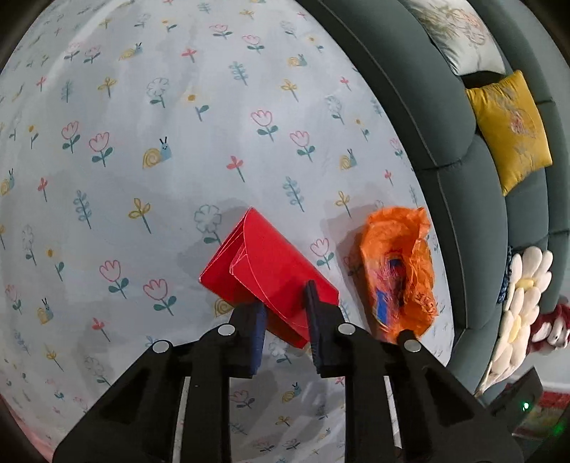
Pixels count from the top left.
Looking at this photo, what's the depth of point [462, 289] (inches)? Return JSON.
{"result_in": 22.3}
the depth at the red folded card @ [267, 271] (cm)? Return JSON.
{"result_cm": 10.9}
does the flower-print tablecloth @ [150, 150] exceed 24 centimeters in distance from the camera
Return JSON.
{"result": false}
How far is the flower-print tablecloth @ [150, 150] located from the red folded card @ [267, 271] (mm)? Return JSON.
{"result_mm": 98}
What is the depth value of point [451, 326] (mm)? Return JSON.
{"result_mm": 260}
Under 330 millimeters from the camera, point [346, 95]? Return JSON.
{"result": true}
